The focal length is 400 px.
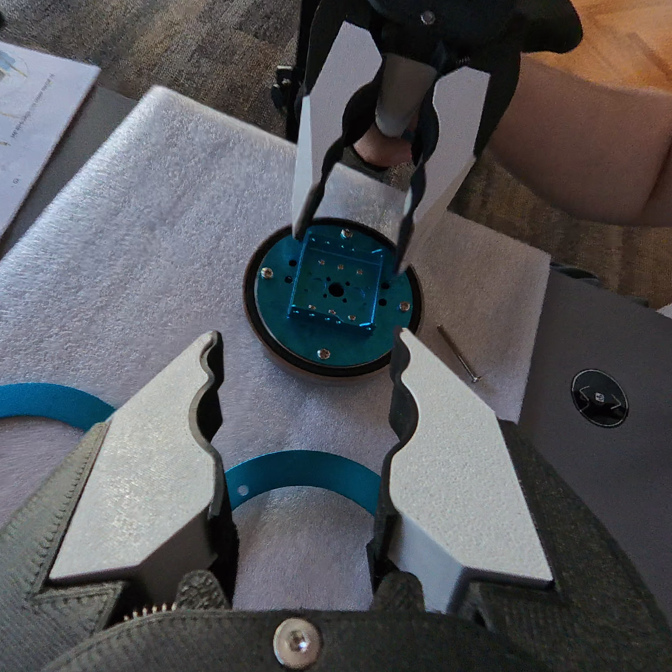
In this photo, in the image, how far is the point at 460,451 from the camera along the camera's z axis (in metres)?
0.083

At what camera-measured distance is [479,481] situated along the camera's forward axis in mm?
76

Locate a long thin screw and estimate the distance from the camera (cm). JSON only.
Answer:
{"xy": [458, 353], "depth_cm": 22.2}

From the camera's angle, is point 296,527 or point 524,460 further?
point 296,527

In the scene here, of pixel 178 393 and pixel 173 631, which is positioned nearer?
pixel 173 631

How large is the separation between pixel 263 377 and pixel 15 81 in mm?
248

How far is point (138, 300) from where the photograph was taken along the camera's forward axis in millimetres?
200

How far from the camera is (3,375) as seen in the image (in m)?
0.171

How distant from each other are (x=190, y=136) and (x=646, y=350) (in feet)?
1.015

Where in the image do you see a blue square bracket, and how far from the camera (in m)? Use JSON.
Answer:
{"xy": [335, 284], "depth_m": 0.206}

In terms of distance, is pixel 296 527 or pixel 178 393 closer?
pixel 178 393

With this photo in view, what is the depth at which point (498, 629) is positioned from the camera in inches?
2.09

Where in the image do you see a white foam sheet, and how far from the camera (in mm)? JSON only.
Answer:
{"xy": [144, 228], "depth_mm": 218}

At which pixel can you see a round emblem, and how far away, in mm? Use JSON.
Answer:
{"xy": [598, 399], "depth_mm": 234}

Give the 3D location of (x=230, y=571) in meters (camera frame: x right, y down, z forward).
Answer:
(-0.045, 0.100, 0.156)

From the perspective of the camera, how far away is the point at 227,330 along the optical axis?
203 mm

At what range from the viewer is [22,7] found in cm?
126.8

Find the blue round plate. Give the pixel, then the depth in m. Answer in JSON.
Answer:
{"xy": [348, 345], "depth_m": 0.193}

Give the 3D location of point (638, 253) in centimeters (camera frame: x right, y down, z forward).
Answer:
(95.0, -24.8, 135.5)

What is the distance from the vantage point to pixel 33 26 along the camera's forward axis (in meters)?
1.245

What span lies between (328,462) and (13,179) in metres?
0.233

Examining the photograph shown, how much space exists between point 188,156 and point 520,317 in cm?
22.1
